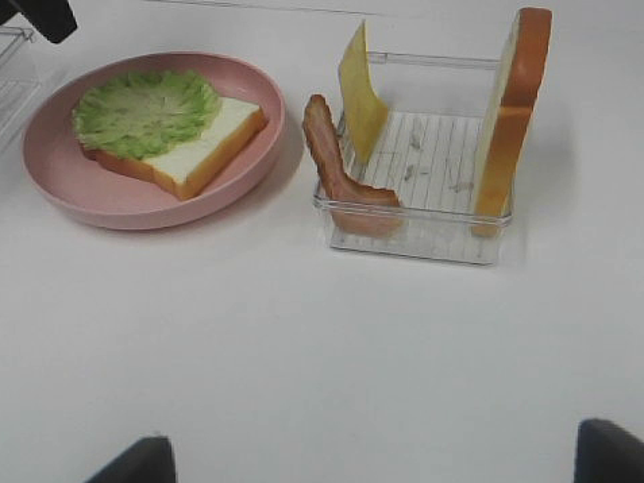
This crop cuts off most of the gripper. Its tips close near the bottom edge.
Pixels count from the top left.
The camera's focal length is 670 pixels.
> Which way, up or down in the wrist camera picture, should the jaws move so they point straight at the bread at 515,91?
Up.
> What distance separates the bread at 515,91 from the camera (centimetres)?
40.5 centimetres.
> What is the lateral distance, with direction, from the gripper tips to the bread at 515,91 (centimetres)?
Right: 9.5 centimetres.
